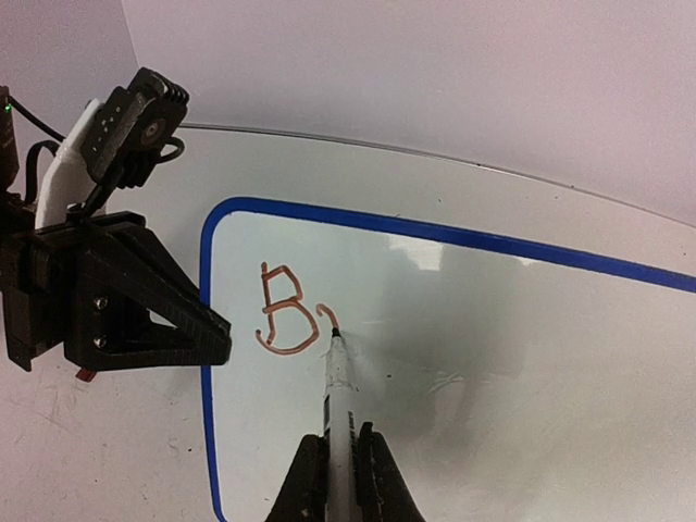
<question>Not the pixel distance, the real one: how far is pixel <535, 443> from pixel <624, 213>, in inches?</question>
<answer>About 17.9 inches apart.</answer>
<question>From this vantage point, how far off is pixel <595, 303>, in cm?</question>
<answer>I'd say 11.5 centimeters.</answer>
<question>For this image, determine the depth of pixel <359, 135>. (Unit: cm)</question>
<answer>Close to 60.8 centimeters.</answer>
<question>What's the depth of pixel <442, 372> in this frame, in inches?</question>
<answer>It's 5.5 inches away.</answer>
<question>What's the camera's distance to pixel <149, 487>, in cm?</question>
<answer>I'd say 23.6 centimeters.</answer>
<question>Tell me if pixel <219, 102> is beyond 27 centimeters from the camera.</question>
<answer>Yes.</answer>
